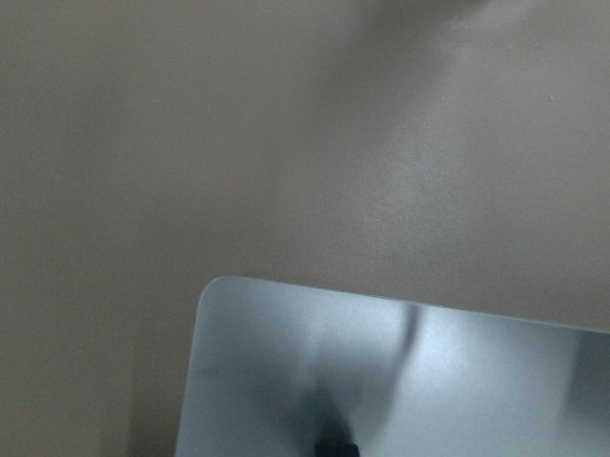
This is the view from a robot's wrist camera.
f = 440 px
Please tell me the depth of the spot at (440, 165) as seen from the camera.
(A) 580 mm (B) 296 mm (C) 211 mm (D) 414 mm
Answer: B
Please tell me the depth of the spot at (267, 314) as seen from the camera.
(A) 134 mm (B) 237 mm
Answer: B
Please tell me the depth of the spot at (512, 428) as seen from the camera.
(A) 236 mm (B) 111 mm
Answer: A
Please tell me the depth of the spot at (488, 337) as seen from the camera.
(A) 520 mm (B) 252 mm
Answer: B
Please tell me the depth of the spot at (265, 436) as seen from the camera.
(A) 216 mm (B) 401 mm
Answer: A
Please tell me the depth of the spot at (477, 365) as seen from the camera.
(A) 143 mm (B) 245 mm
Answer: B
